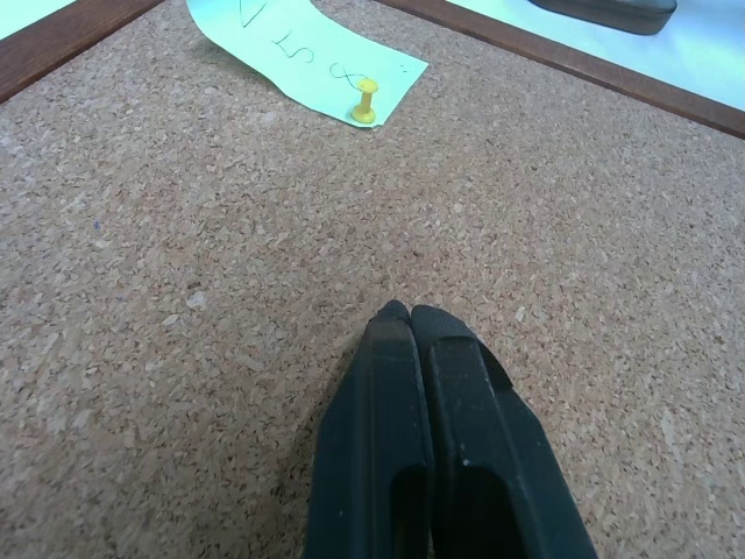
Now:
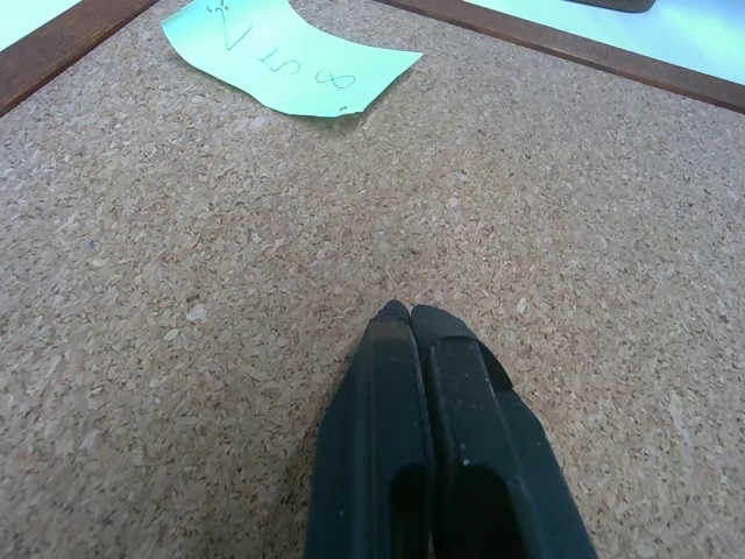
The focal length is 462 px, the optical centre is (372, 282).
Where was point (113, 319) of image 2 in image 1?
[113, 301]
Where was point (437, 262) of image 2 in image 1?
[438, 265]
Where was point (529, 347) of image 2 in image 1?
[525, 355]
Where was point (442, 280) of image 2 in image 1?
[443, 283]
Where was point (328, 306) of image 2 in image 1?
[328, 302]
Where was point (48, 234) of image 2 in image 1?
[53, 213]
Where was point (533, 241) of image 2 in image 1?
[535, 251]
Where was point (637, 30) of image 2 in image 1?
[646, 52]
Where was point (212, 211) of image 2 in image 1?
[218, 201]
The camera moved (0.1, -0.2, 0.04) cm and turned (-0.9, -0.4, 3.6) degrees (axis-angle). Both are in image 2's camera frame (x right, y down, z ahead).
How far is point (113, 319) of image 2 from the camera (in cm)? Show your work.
In image 1: (113, 301)
Lens distortion: small
Corrected for the turn = (113, 301) rotated by (0.9, 0.4, -3.6) degrees = (119, 310)
Parallax in y = 310 - 319 = -9 px, too small to triangulate
Estimated depth ≈ 9.7 cm
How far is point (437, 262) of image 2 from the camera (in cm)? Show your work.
In image 1: (438, 265)
Lens distortion: small
Corrected for the turn = (438, 265) rotated by (0.9, 0.4, -3.6) degrees = (440, 253)
Parallax in y = 253 - 262 = -9 px, too small to triangulate
Estimated depth ≈ 11.8 cm
